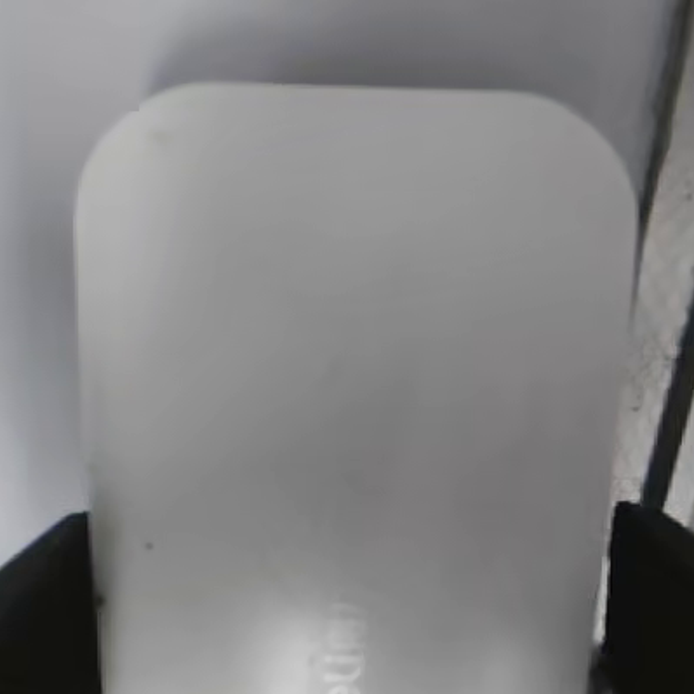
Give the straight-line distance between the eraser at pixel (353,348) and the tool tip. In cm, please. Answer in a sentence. The eraser is located 3.8 centimeters from the end effector's fingertips.
